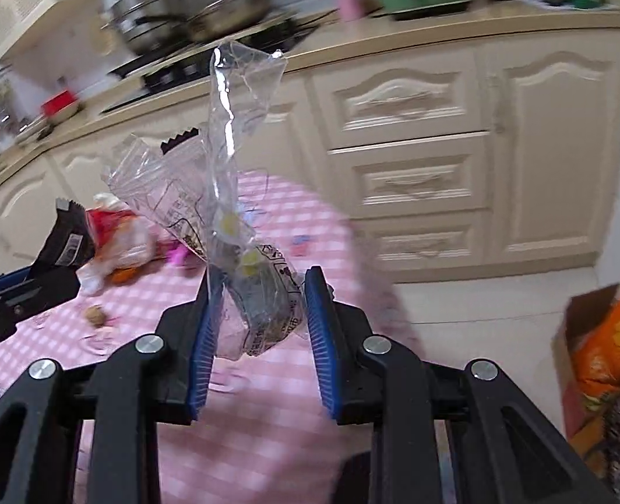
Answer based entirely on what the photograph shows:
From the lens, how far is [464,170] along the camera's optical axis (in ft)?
2.713

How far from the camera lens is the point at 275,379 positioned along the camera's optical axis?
0.246 meters

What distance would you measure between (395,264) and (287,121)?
0.552 m

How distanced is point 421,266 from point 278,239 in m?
0.821

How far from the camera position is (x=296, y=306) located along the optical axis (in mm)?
123

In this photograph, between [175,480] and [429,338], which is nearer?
[175,480]

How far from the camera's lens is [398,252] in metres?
1.074

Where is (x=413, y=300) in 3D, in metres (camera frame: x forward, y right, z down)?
(1.133, 0.335, 0.164)

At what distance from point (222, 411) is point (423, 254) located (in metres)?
0.923

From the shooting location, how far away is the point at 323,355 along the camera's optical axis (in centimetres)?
9.1

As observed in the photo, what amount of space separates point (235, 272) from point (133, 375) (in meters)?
0.052

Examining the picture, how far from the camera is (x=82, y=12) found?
1243 mm

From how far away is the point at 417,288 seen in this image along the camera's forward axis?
1162 millimetres

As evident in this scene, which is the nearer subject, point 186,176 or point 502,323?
point 186,176

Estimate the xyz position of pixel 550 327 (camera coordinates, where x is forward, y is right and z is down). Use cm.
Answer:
(87.4, 70.8, 25.4)

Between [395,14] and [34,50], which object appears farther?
[34,50]

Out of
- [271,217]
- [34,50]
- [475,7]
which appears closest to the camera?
[271,217]

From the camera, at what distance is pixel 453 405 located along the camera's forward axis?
75 millimetres

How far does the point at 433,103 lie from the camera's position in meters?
0.731

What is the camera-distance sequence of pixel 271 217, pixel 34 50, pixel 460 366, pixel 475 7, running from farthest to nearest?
pixel 34 50, pixel 460 366, pixel 475 7, pixel 271 217

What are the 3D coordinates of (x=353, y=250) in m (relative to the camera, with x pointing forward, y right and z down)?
(0.336, 0.041, -0.001)

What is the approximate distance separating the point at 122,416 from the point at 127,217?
36.9 centimetres

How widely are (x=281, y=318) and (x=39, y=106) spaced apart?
2306 mm
